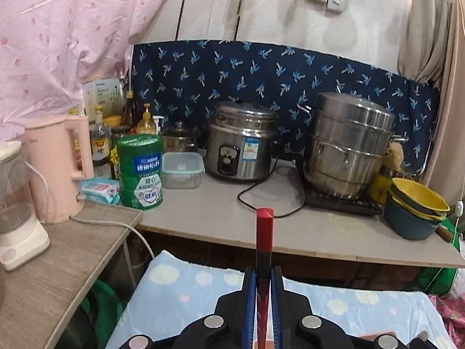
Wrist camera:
I'm wondering whether the steel pot near (240, 145) is less wide than 15 centimeters.
=> no
How far is the steel pot near (240, 145) from me, looking through this camera in centimeters?
=> 77.2
camera to the pink kettle near (65, 205) distance pls
I need it in centimeters.
=> 45.2
